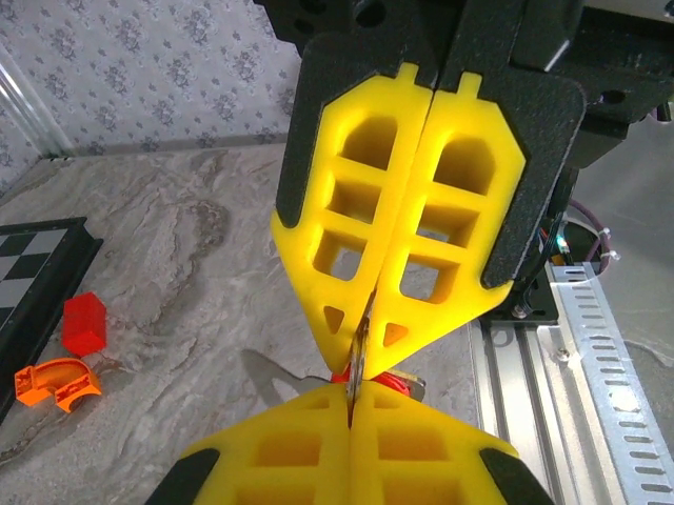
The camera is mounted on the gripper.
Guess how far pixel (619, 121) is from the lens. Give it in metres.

0.105 metres from the camera.

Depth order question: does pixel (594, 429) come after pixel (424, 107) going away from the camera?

Yes.

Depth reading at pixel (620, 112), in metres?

0.102 metres or so.

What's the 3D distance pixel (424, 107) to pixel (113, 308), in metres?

About 0.479 metres.

